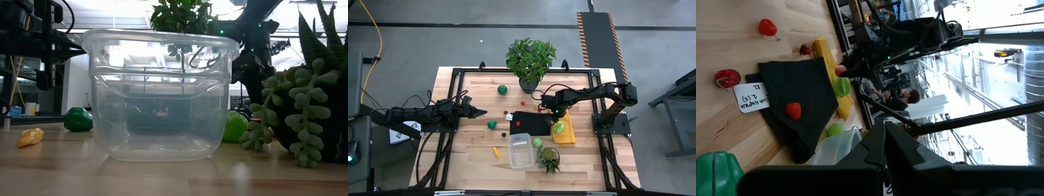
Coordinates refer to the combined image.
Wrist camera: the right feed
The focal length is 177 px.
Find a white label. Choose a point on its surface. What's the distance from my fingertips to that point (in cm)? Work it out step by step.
Where the fingertips would meet: at (887, 130), depth ≈ 11.0 cm
White label: at (752, 99), depth ≈ 22.5 cm
Ahead = object depth - fingertip depth = 22.5 - 11.0 = 11.5 cm
Right of the fingertips ≈ -16.3 cm
Down from the fingertips ≈ -1.9 cm
Total distance = √(ahead² + right² + down²) = √(11.5² + (-16.3)² + (-1.9)²) = 20.0 cm
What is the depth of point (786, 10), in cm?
36.3
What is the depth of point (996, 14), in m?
2.483
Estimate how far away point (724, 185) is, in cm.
13.8
